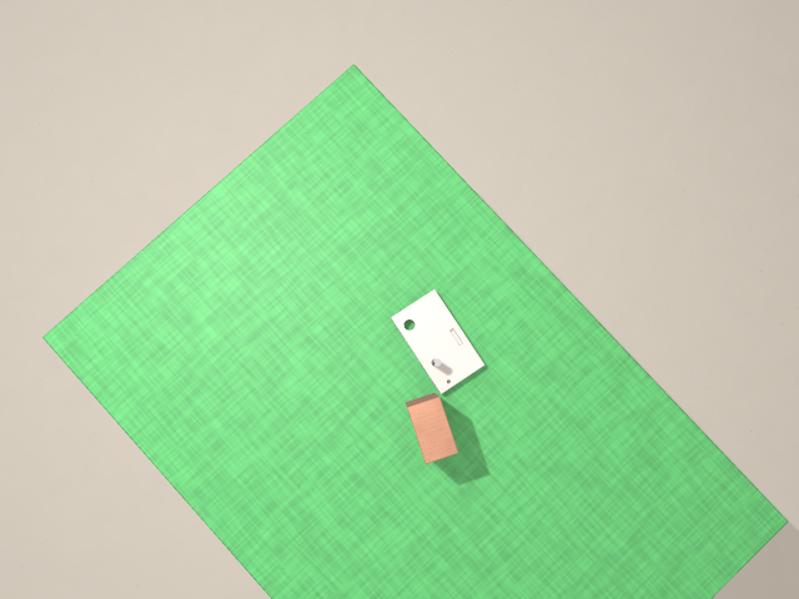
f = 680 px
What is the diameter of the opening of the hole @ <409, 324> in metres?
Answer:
0.013 m.
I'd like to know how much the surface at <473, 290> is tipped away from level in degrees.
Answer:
0 degrees.
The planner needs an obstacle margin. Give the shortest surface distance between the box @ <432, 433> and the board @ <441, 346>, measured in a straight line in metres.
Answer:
0.005 m.
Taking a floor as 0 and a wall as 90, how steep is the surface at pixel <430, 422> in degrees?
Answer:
0 degrees.
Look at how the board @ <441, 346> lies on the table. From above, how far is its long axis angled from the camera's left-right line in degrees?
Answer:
57 degrees.
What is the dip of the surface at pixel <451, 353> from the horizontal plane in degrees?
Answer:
0 degrees.
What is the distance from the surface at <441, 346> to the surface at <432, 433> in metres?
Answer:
0.127 m.
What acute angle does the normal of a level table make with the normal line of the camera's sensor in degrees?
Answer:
6 degrees.
